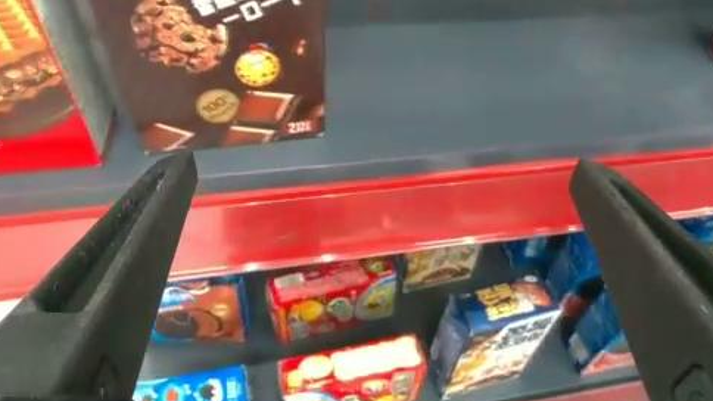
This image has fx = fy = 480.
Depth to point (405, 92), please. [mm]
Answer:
Around 273 millimeters.
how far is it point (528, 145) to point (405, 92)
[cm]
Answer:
Just about 7.3 centimeters.
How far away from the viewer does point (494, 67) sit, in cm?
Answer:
I'd estimate 29.9 centimeters.
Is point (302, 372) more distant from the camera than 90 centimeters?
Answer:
No.
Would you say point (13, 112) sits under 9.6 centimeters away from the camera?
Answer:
No.
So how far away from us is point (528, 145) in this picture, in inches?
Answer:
9.7 inches or so.
